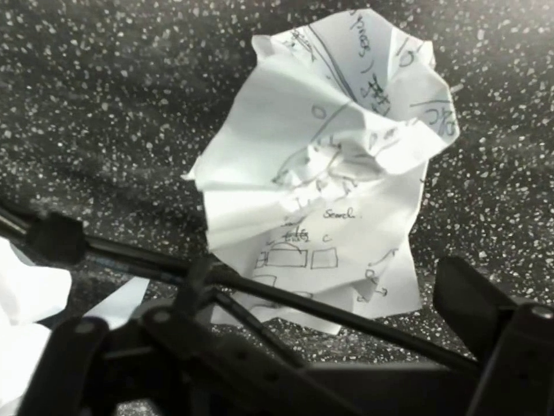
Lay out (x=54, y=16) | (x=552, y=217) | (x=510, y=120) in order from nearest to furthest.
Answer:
(x=54, y=16)
(x=510, y=120)
(x=552, y=217)

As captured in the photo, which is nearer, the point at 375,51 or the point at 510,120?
the point at 375,51

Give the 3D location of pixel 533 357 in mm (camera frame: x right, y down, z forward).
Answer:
(50, 30, 88)

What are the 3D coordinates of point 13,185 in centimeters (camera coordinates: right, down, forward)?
(-13.2, -1.1, 20.3)

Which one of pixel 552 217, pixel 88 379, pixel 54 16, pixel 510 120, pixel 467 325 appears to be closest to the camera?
pixel 88 379

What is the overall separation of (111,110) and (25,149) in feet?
0.16

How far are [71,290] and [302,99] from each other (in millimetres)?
181

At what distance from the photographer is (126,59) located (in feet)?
0.59

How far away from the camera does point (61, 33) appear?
173 mm

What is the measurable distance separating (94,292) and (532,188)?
23.2cm

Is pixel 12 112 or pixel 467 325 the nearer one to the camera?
pixel 467 325

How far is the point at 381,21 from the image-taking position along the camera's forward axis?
0.15 meters

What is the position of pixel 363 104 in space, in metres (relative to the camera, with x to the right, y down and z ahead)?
(0.030, -0.037, 0.154)

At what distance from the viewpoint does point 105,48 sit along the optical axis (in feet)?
0.58

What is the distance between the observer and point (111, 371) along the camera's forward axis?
0.09 metres

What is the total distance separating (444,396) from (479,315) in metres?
0.05

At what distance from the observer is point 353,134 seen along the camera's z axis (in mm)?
125

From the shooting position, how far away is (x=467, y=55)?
0.18m

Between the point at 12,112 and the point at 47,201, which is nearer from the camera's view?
the point at 12,112

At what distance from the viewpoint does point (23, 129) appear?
0.19m

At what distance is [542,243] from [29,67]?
25.7cm

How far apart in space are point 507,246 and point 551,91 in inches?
3.02

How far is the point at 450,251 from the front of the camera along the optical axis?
8.82 inches
